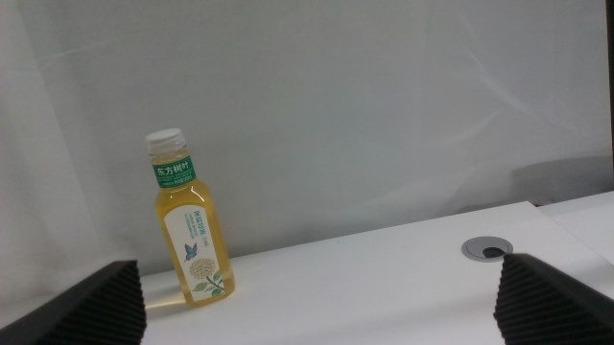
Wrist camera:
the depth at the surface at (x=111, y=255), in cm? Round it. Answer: 63cm
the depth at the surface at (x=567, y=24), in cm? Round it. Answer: 59cm
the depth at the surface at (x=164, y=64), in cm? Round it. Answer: 55cm
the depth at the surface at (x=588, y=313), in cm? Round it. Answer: 8cm
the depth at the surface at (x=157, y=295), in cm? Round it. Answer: 58cm
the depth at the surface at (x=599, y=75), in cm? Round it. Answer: 62cm
